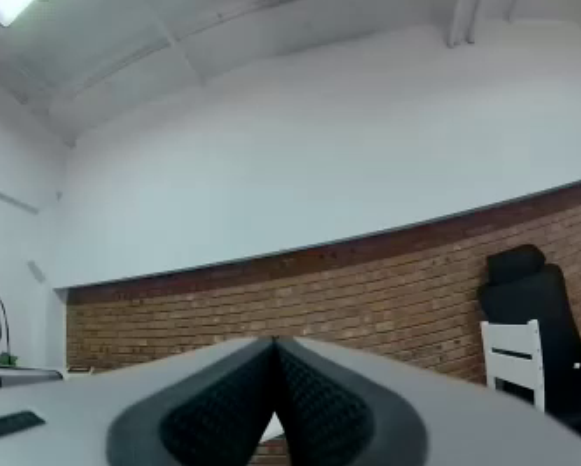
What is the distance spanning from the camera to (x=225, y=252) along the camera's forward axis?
1.585 meters

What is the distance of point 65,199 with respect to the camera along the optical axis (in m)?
2.149

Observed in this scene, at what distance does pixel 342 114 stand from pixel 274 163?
57.2 centimetres

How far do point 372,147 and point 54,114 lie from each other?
3.136 metres

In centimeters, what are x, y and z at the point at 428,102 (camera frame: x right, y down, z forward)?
(93.5, -86.3, 154.0)

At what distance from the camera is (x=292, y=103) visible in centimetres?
177.6

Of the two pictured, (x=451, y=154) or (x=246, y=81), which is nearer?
(x=451, y=154)

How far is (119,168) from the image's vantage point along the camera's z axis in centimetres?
203.8

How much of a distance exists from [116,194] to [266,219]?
1.391m

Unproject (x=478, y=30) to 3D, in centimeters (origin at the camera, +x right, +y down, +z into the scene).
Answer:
(162.5, -167.5, 159.7)

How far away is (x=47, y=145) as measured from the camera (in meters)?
2.117

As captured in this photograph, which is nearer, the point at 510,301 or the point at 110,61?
the point at 510,301

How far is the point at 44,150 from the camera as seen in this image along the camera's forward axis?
2.073 m

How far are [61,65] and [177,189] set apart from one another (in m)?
1.688

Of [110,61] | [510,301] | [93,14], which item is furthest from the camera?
[110,61]

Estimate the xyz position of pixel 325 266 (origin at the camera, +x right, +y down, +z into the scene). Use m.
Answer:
(0.207, 0.198, 1.559)

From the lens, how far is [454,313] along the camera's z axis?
1317 millimetres

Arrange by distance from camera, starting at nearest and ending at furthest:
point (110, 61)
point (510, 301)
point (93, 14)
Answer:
point (510, 301)
point (93, 14)
point (110, 61)

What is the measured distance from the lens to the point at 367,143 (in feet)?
5.115

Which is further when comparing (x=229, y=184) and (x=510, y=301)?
(x=229, y=184)

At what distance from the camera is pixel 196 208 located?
171.8cm

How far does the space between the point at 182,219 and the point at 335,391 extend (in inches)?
71.54

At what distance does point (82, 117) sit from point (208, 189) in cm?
191.6
